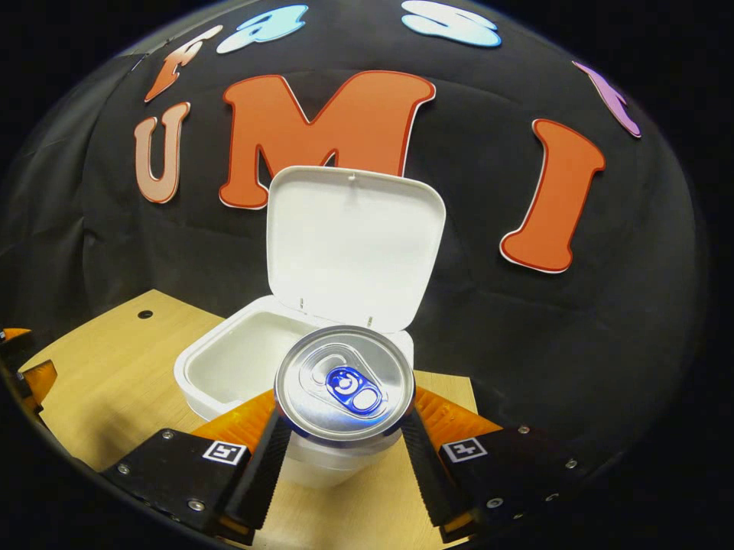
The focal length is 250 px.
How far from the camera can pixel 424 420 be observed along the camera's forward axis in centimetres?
9.4

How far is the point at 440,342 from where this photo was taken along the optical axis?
0.502m

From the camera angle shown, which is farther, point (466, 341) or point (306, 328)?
point (466, 341)

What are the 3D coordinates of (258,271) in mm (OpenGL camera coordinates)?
(-228, 9, -482)

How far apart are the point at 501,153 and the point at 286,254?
33.9cm

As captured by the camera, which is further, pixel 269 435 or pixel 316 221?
pixel 316 221

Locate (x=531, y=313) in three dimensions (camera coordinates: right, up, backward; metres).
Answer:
(0.332, -0.083, -0.405)

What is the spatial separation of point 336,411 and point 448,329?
0.425 m

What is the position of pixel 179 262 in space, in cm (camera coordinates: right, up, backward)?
(-52.4, 4.5, -54.0)

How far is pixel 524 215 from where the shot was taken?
0.313 metres

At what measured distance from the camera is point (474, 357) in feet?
1.674

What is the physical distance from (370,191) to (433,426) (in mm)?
214

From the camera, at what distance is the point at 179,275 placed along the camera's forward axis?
1.883 feet

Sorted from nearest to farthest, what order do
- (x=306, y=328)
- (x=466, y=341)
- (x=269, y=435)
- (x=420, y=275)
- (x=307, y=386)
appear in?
(x=269, y=435) → (x=307, y=386) → (x=420, y=275) → (x=306, y=328) → (x=466, y=341)

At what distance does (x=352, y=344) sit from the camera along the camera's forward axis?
0.115 m

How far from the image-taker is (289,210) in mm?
249

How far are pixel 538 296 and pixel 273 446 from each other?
47.9 centimetres

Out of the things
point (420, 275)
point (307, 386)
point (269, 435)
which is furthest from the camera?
point (420, 275)

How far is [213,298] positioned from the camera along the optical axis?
586mm

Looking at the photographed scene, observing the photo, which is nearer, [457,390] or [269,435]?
[269,435]

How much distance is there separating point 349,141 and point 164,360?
662mm

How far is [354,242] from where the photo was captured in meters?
0.248

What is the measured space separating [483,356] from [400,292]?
0.393m
